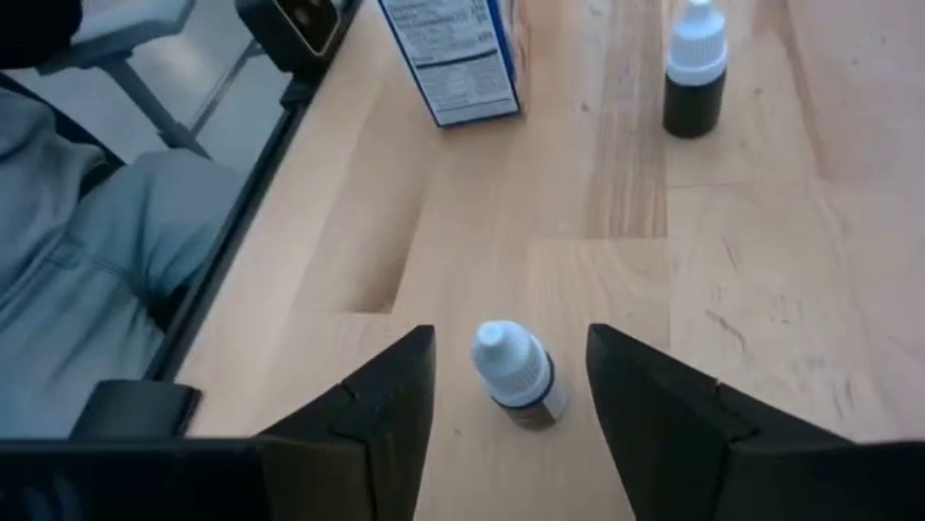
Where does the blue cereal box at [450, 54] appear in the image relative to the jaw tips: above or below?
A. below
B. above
B. above
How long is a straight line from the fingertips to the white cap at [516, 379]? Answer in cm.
0.9 centimetres
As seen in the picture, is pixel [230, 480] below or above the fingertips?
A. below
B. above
A. below
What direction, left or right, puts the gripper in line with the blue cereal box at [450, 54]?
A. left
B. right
A. left
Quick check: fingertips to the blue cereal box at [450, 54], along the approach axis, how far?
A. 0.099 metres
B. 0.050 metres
A. 0.099 metres
